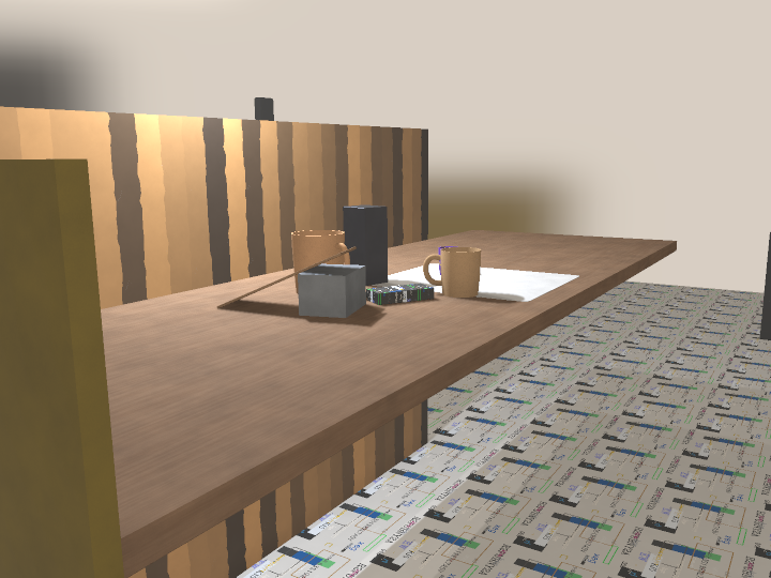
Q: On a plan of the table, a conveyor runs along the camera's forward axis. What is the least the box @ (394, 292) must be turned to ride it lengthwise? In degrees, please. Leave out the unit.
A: 64
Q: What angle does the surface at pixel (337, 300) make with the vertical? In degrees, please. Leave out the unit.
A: 0
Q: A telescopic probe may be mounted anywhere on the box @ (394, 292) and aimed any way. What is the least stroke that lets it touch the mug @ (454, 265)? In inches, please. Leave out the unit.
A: 0.5
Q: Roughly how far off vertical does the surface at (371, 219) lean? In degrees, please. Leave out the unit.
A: 0
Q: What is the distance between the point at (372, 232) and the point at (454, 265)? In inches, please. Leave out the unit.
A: 7.7
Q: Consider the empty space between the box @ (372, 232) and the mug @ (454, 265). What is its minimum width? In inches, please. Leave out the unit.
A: 4.8
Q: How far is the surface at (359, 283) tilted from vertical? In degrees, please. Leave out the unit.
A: 0
